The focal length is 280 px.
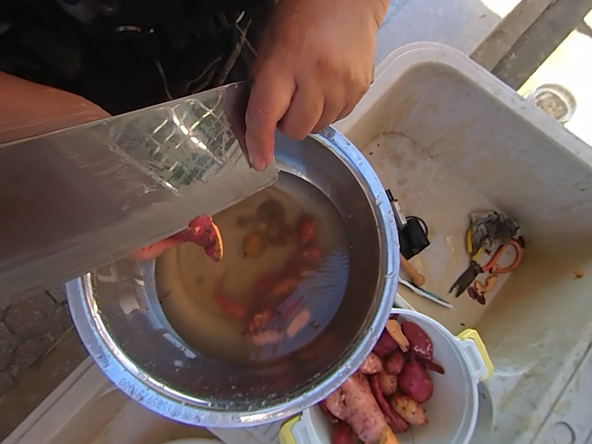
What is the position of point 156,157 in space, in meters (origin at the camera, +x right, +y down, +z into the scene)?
(-0.074, -0.035, 0.147)

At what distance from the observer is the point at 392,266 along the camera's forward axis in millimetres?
313

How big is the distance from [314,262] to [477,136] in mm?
442

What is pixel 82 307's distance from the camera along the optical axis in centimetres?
27.3

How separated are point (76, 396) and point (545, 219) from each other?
2.838 ft

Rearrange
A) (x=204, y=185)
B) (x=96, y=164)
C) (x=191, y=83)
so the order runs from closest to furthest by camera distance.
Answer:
(x=96, y=164)
(x=204, y=185)
(x=191, y=83)

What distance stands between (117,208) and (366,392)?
372 millimetres

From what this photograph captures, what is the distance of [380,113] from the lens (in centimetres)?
60.4

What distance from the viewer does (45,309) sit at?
1054 mm

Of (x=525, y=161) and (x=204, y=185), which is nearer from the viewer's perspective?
(x=204, y=185)

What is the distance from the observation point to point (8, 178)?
0.111 meters

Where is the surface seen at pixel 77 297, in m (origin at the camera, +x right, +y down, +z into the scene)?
(-0.216, 0.074, 0.273)

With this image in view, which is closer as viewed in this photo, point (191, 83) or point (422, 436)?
point (191, 83)

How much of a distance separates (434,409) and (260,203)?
0.384 meters

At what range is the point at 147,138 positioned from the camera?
14.1 cm

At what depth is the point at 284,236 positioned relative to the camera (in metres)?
0.399

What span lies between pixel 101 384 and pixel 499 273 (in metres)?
0.756

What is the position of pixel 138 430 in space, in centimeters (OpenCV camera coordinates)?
(-30.9, 40.8, 53.9)

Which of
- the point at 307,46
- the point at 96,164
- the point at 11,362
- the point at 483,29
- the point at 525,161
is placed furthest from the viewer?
the point at 483,29

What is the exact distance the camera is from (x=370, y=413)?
1.143ft

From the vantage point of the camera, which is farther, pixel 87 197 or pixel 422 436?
pixel 422 436

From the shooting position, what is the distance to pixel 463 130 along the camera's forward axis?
564 millimetres

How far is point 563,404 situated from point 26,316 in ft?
5.066
